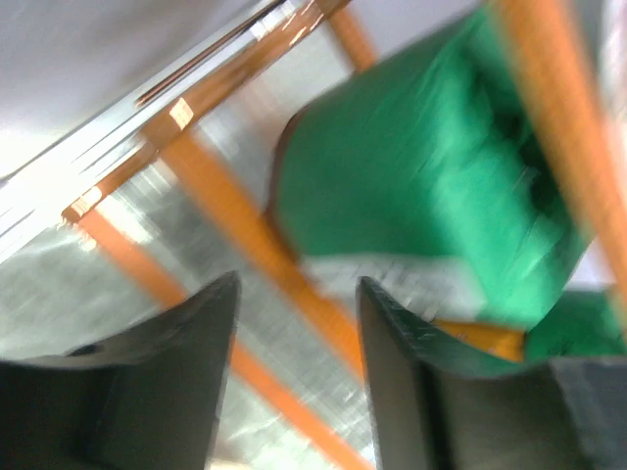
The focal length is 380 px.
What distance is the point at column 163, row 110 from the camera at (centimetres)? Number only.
16.0
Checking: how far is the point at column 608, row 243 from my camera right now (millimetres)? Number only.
108
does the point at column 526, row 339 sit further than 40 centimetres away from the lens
No
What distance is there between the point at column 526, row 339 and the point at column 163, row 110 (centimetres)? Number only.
19.3
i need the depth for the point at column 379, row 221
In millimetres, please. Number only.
133
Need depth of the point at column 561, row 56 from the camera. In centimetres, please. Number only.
8.5
